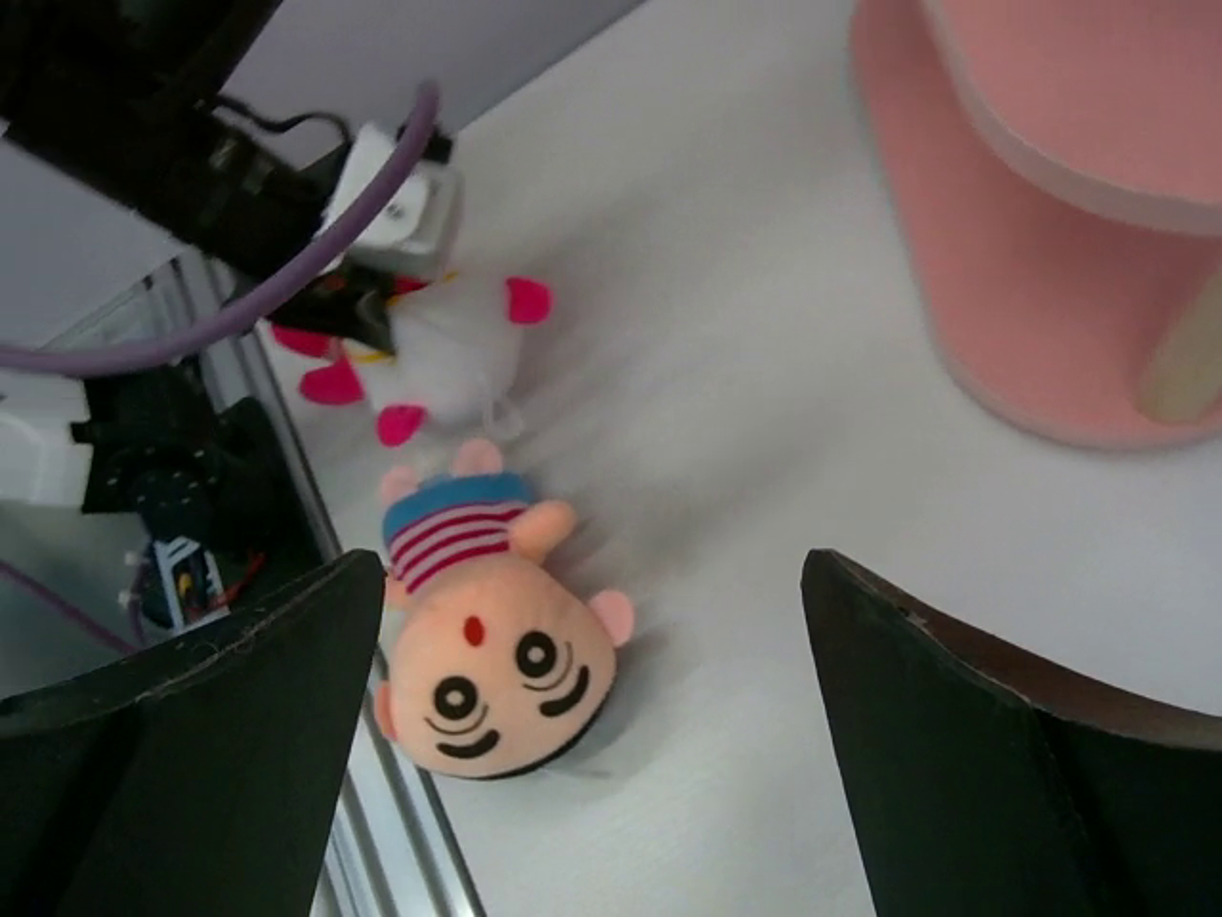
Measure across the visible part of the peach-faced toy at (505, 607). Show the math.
Real size ≈ 16.7 cm
Endpoints: (500, 777), (510, 472)
Apparent size = √((510 − 500)² + (777 − 472)²) = 305 px
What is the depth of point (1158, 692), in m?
0.337
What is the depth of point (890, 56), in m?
0.497
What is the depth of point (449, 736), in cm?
34.8
